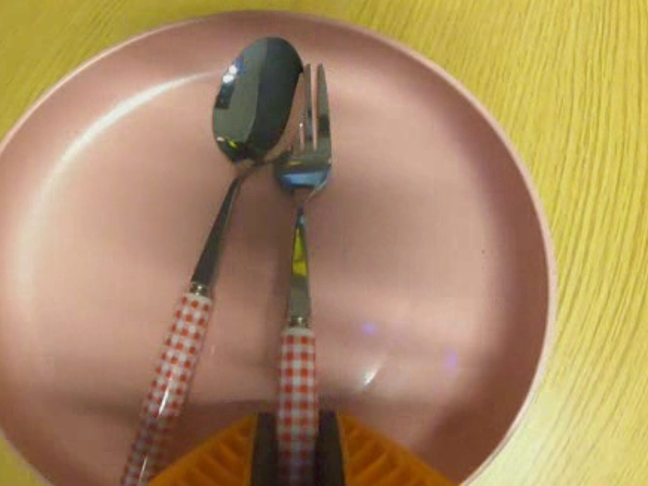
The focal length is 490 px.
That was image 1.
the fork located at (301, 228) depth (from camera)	16.5 centimetres
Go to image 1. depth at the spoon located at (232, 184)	17.0 centimetres
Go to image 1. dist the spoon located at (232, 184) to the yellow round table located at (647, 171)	17.7 centimetres
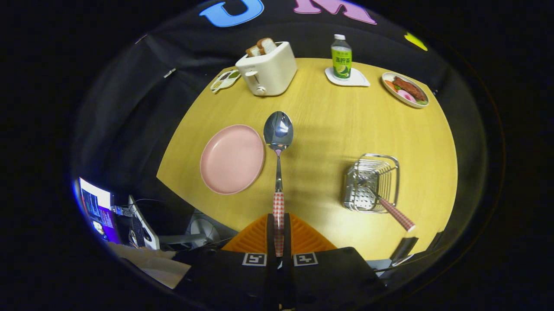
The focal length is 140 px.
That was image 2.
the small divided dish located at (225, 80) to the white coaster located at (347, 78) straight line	56.6 centimetres
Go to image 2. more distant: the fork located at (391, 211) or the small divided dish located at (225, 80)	The small divided dish
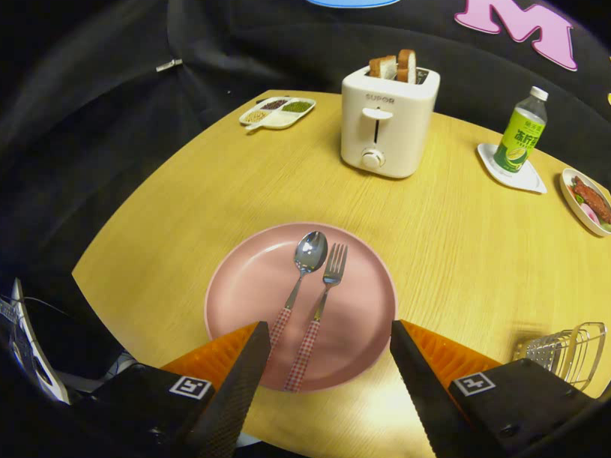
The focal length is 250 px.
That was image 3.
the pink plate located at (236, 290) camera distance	26.3 centimetres
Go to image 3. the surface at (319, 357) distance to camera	20.5 centimetres
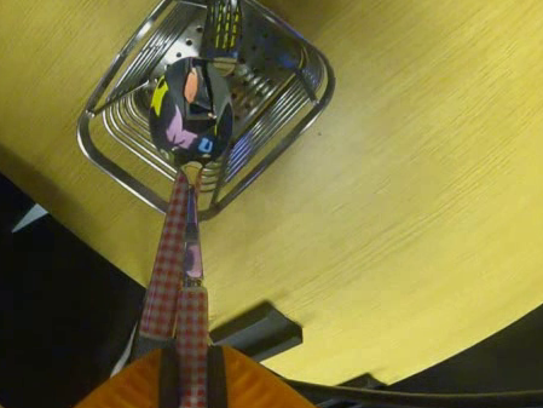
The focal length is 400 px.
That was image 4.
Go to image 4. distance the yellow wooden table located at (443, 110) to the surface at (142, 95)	19.5 centimetres
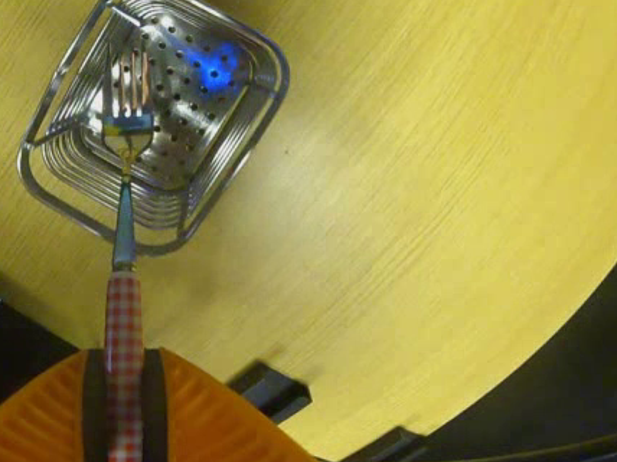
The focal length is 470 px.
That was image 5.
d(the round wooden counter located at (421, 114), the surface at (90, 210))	20.9 centimetres
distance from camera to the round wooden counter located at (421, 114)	27.6 centimetres
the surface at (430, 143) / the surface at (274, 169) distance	10.0 centimetres
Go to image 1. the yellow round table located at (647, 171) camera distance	18.0 centimetres
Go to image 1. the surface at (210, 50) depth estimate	17.2 centimetres
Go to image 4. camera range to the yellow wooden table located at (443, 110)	24.0 centimetres
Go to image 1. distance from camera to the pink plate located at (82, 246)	16.5 centimetres
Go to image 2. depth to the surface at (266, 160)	33.9 centimetres
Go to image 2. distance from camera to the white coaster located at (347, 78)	35.6 centimetres
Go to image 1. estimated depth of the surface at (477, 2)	20.4 centimetres
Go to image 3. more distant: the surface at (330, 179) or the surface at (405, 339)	The surface at (330, 179)
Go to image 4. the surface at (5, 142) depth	24.1 centimetres
